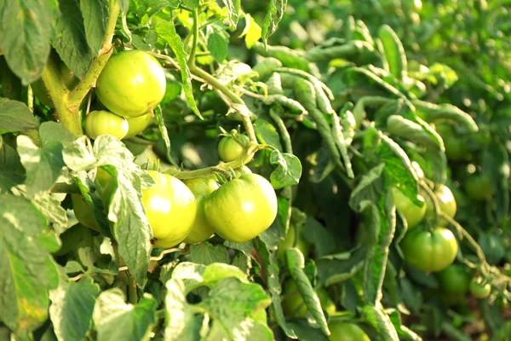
Operator: I'd like the distance from the camera to the large green tomato at pixel (169, 210). I need it in mm. Roughly is fine.
Robot: 783 millimeters
Operator: I'd like the distance from the camera to the green leaf at pixel (180, 56). I need it in mm. Roughly is fine.
Robot: 821 millimeters
Operator: I'd like the distance from the camera to the tomato cluster at pixel (127, 95). I need it in mm. Roughly is fine.
Robot: 794 millimeters
Operator: I'd like the distance from the camera to the point at (1, 273). I need it in mm. Roughly is fine.
Robot: 670 millimeters
Operator: I'd like the distance from the camera to the point at (122, 280). I need it in mm. Roughly is fine.
Robot: 835 millimeters
